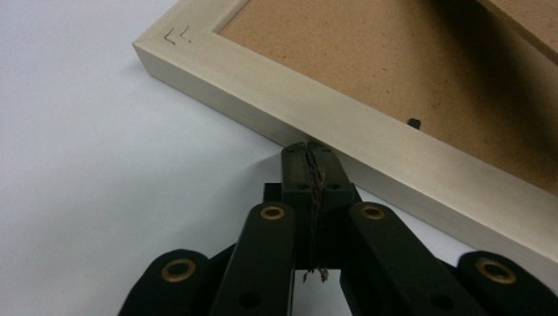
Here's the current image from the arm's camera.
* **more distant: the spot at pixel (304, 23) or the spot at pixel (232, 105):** spot at pixel (304, 23)
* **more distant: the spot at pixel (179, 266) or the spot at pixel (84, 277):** spot at pixel (84, 277)
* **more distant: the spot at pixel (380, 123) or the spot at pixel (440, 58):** spot at pixel (440, 58)
